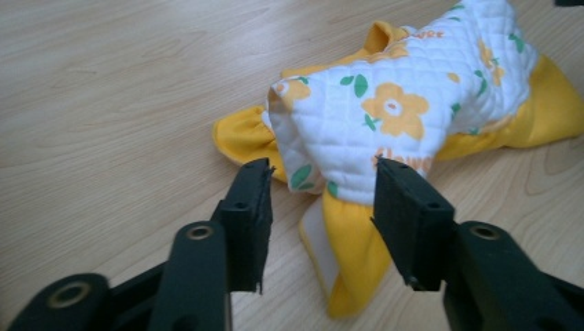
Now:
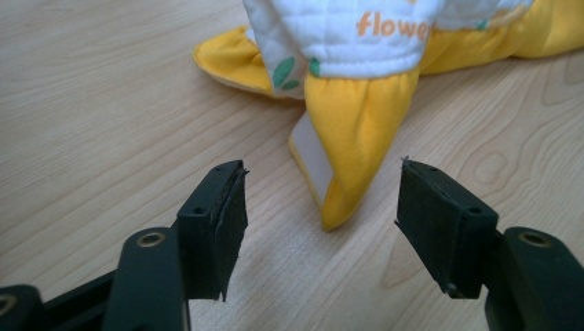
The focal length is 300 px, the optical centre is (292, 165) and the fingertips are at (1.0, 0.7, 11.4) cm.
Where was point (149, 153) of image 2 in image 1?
[168, 231]
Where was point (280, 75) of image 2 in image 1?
[298, 178]
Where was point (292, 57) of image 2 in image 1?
[310, 165]
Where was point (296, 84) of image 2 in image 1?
[311, 185]
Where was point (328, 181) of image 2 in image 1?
[335, 275]
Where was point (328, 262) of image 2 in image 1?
out of view
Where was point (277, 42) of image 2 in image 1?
[297, 151]
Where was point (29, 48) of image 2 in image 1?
[55, 112]
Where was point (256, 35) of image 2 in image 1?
[278, 142]
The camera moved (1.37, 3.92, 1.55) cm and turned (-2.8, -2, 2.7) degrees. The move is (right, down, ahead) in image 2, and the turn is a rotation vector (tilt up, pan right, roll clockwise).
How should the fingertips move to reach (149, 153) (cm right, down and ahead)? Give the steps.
Match in image 1: (168, 231)
Lens distortion: small
With the camera's turn undone = (168, 231) rotated by (2.8, 2, -2.7) degrees = (184, 220)
Parallax in y = 220 - 153 = 67 px
Pixels from centre = 220 - 165 = 55 px
Depth = (focal length · move down - pixels from centre · move ahead) / parallax = (300 · 3.92 - 55 · 1.55) / 67 = (1176 - 85.25) / 67 = 1090.75 / 67 = 16.3 cm
Right of the camera = (x - centre x) · depth / focal length = (149 - 292) · 16.3 / 300 = -7.8 cm
Down from the camera = (y - centre y) · depth / focal length = (153 - 165) · 16.3 / 300 = -0.7 cm
Offset = (right, down, depth) - fingertips = (-7.8, -0.7, 16.3) - (1.0, 0.7, 11.4) = (-8.8, -1.4, 4.9) cm
If I closed now, would that point be between the fingertips? no
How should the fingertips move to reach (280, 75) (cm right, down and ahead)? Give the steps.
Match in image 1: (298, 178)
Lens distortion: small
With the camera's turn undone = (298, 178) rotated by (2.8, 2, -2.7) degrees = (309, 163)
Parallax in y = 163 - 75 = 88 px
Pixels from centre = 163 - 165 = -2 px
Depth = (focal length · move down - pixels from centre · move ahead) / parallax = (300 · 3.92 - (-2) · 1.55) / 88 = (1176 - (-3.1)) / 88 = 1179.1 / 88 = 13.4 cm
Right of the camera = (x - centre x) · depth / focal length = (280 - 292) · 13.4 / 300 = -0.5 cm
Down from the camera = (y - centre y) · depth / focal length = (75 - 165) · 13.4 / 300 = -4.0 cm
Offset = (right, down, depth) - fingertips = (-0.5, -4.0, 13.4) - (1.0, 0.7, 11.4) = (-1.5, -4.7, 2.0) cm
If I closed now, would that point be between the fingertips? no
